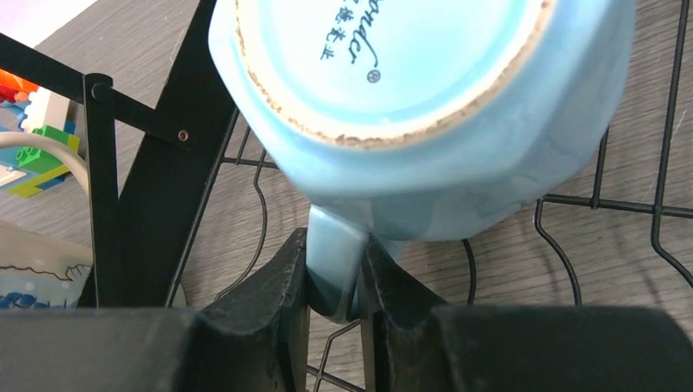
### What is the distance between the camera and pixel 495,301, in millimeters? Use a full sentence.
The z-distance from the camera to pixel 495,301 is 166 millimeters.

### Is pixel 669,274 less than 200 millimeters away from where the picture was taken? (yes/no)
Yes

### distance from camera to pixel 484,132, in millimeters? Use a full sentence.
Pixel 484,132 sits 68 millimeters from the camera.

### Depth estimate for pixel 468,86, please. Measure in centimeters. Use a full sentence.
From where the picture was taken, pixel 468,86 is about 6.7 centimeters away.

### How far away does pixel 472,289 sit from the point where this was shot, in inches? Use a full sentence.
From the lens, pixel 472,289 is about 6.7 inches away.

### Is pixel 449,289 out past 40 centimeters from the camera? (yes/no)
No

